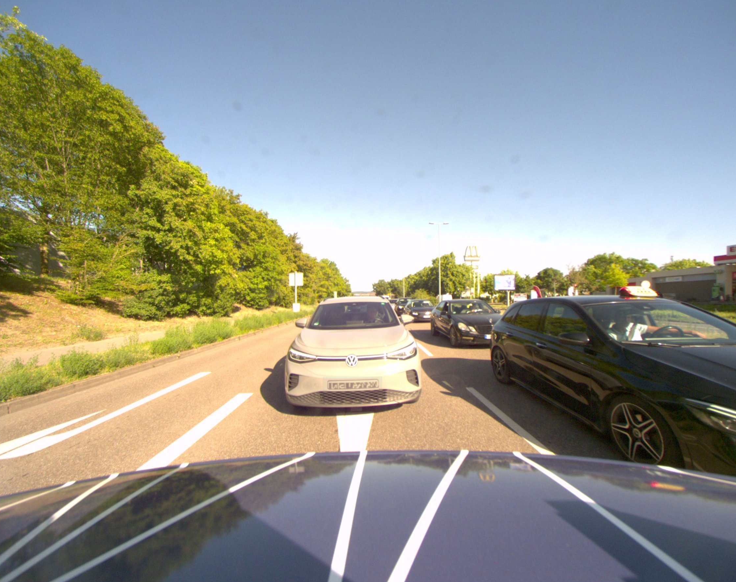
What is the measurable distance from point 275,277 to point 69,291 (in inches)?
644

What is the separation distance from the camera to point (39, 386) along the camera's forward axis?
5.01 meters

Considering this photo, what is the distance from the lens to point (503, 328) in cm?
547

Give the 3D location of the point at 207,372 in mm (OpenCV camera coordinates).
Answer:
(-4016, 2047, 7345)

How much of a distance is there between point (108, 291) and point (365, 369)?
14.9 metres

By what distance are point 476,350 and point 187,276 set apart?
1555 centimetres

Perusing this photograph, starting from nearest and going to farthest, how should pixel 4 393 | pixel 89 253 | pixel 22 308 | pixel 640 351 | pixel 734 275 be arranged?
pixel 640 351, pixel 4 393, pixel 22 308, pixel 89 253, pixel 734 275

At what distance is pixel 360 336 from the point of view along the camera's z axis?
457 centimetres

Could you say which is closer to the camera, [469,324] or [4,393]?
[4,393]

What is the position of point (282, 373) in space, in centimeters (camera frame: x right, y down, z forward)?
(-113, 108, 386)

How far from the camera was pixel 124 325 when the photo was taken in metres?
13.2

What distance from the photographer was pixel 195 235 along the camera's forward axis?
14.3 meters

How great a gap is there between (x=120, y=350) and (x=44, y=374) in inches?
83.6

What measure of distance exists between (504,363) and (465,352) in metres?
3.95

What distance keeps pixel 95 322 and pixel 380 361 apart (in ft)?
47.5

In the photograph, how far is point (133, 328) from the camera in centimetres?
1310

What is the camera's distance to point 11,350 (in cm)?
826

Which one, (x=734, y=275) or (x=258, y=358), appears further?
(x=734, y=275)

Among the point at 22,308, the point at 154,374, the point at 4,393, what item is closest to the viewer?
the point at 4,393

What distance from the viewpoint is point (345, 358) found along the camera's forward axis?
12.2ft

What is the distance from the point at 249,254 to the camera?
1073 inches

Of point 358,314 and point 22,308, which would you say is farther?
point 22,308

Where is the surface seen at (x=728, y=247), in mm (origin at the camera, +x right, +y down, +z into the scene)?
(34500, -4081, 29156)
